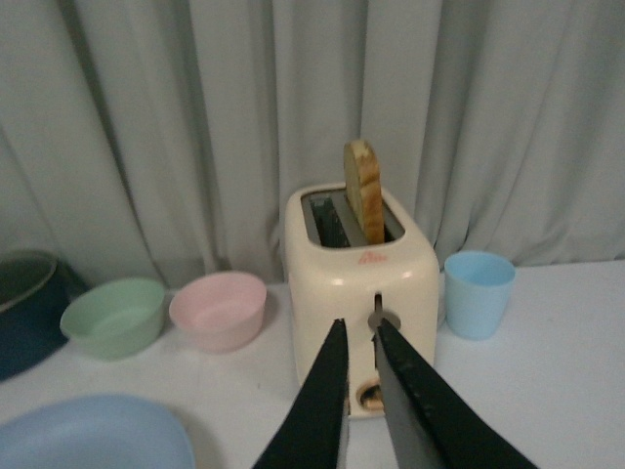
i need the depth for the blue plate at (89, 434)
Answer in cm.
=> around 36.2 cm
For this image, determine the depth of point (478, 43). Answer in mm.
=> around 412 mm
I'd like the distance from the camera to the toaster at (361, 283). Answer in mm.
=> around 299 mm
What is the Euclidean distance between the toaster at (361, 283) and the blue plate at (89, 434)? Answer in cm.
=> around 29.6 cm
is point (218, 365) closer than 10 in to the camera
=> no
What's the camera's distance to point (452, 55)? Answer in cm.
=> around 43.2 cm
